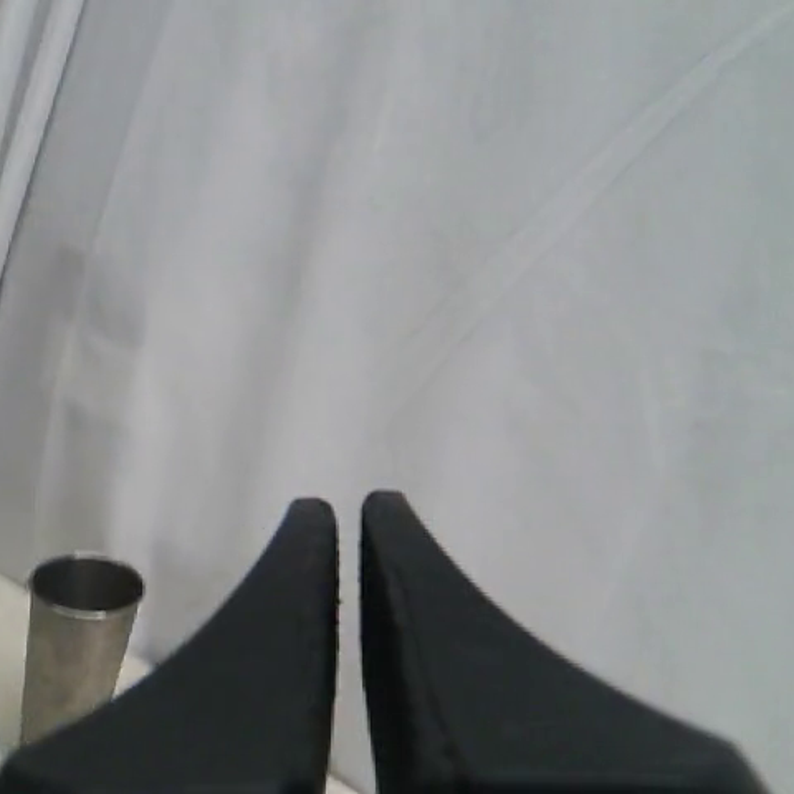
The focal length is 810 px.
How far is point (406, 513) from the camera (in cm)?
10.8
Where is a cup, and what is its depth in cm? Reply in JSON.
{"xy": [81, 636], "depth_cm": 62.4}
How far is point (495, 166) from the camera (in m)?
0.576
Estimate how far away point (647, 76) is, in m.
0.529
